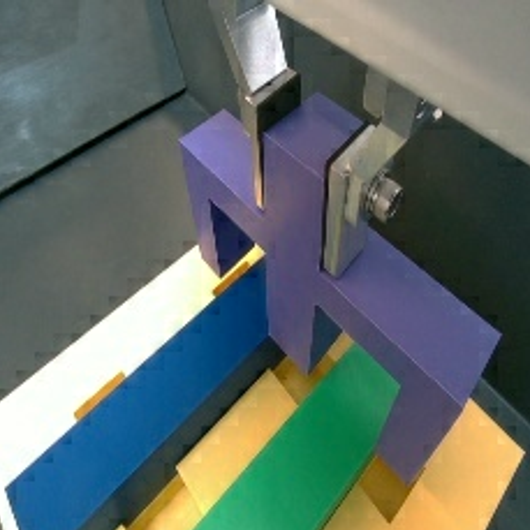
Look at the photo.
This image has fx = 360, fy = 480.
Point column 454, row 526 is 5.4cm above the table.
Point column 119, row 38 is 5.3cm above the table.
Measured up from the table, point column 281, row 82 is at 19.0cm.
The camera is 25.8cm above the table.
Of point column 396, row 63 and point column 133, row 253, point column 396, row 63 is higher.
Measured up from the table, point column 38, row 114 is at 3.3cm.
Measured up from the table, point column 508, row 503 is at 0.0cm.
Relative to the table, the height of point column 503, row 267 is 6.6cm.
